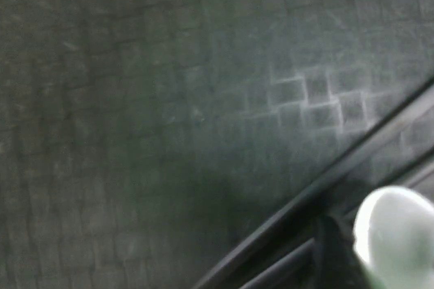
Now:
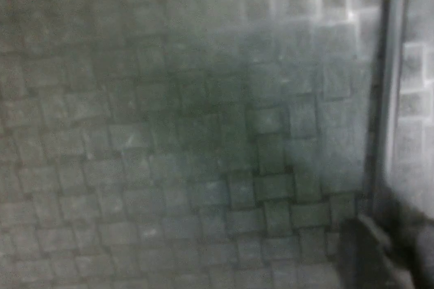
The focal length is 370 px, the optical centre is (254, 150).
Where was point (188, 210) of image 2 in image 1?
out of view
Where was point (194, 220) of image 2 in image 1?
out of view
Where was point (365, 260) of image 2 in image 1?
on the gripper
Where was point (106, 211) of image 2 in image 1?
out of view
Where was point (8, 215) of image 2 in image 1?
out of view
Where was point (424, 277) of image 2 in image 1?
on the gripper
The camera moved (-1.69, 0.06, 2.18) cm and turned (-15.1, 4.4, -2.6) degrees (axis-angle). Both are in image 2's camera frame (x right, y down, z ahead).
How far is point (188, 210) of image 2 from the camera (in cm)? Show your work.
Same point in image 1: out of view, so can't triangulate
Depth by eye: about 11.2 cm
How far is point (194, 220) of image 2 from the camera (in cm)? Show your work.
Same point in image 1: out of view, so can't triangulate
Depth by eye: about 11.2 cm
